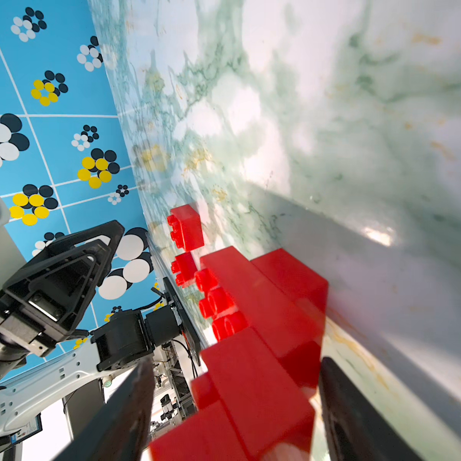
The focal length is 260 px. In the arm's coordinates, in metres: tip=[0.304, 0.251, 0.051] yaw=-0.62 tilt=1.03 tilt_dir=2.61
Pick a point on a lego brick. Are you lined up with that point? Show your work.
Lego brick: pixel (185, 223)
Where the gripper would land if lowered vertically: (316, 321)
Error right in the picture ≈ -0.137 m
Error up in the picture ≈ -0.019 m (measured parallel to the ground, though from here the point appears above the landing spot)
Picture right, in the arm's axes = (cos(yaw), sin(yaw)) = (cos(-0.62), sin(-0.62)) = (0.814, -0.581)
Picture up, in the arm's axes = (-sin(yaw), cos(yaw)) = (0.581, 0.814)
Move = error right × picture right + error up × picture up = -0.137 × (0.814, -0.581) + (-0.019) × (0.581, 0.814) = (-0.123, 0.064) m
New position = tip + move = (0.304, 0.251) + (-0.123, 0.064) = (0.181, 0.315) m
Distance to move = √((-0.123)² + 0.064²) = 0.139 m
Lined up (within 0.02 m)? 0.139 ≥ 0.02, so no
